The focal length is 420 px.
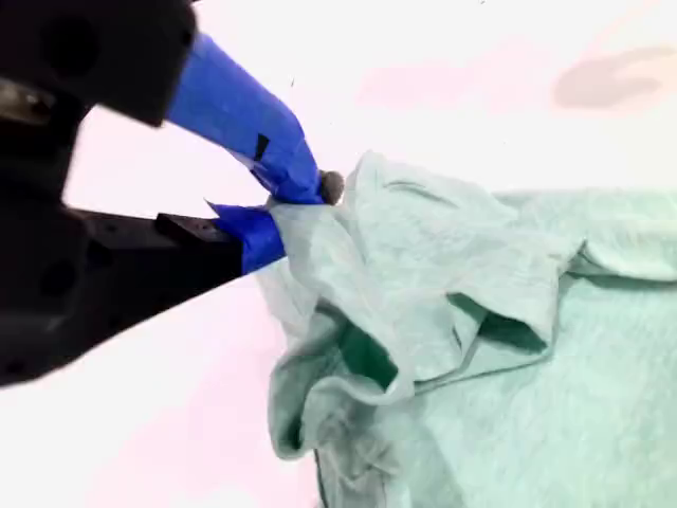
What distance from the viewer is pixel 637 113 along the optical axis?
120mm

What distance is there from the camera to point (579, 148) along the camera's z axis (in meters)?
0.127

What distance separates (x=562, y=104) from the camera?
13.7 cm
